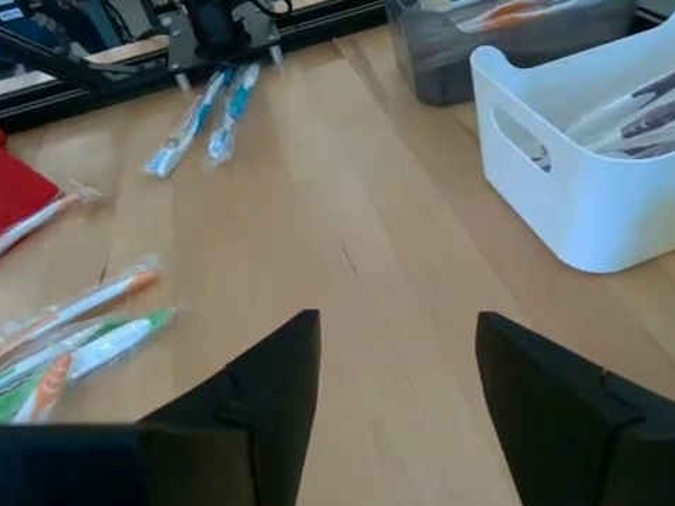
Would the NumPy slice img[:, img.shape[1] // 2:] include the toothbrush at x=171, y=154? no
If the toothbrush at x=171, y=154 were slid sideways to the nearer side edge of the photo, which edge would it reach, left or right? left
